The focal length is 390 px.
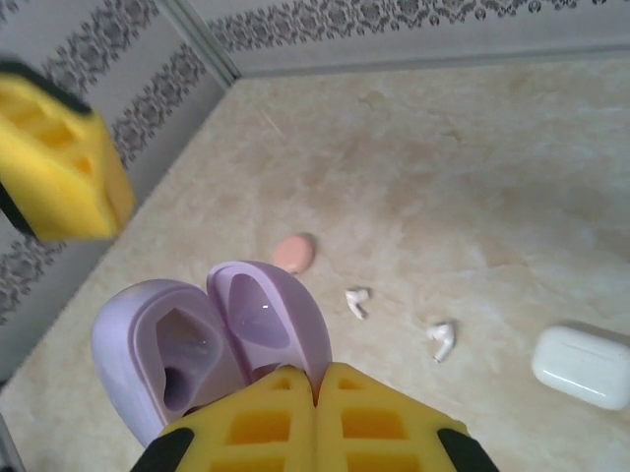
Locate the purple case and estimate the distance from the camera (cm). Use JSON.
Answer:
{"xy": [212, 340], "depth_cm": 9.9}

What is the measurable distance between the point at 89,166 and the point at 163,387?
0.063m

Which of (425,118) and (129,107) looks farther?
(129,107)

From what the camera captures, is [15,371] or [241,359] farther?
[15,371]

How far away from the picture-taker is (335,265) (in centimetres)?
42.4

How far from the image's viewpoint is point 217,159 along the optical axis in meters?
0.664

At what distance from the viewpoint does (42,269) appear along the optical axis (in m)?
0.672

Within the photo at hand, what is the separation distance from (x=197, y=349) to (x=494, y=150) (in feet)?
1.294

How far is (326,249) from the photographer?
443 millimetres

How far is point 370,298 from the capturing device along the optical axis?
0.382 meters

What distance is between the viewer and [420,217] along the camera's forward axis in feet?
1.324

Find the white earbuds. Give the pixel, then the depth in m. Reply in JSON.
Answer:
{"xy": [357, 299], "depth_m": 0.379}

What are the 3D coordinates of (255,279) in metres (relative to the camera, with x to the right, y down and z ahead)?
(-0.014, 0.009, 0.090)

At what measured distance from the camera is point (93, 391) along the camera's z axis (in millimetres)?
504

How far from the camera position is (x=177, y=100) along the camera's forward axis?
0.786 metres

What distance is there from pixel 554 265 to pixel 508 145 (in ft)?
0.475

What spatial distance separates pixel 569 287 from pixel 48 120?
34.5 centimetres

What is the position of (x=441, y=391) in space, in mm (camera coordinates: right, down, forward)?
(101, 121, 307)

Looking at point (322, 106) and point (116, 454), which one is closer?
point (116, 454)
